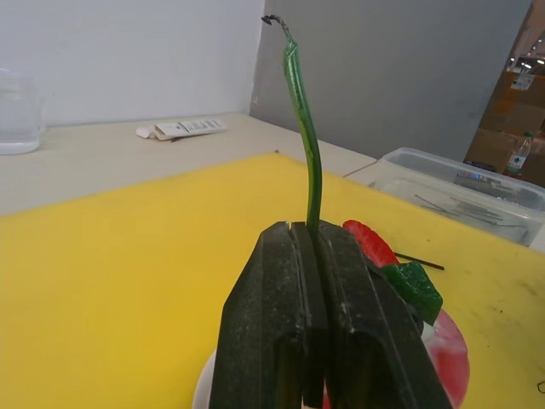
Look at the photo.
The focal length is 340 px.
From where the camera stands, is the spot at pixel [329, 360] or the spot at pixel [417, 250] closer? spot at pixel [329, 360]
From where the camera stands, is the spot at pixel [25, 114] or the spot at pixel [370, 298] closer? spot at pixel [370, 298]
From where the camera stands, is the spot at pixel [337, 237] or the spot at pixel [378, 174] closer? spot at pixel [337, 237]
Camera distance of the spot at pixel [459, 218] (centimetres)? A rough figure will do. 44
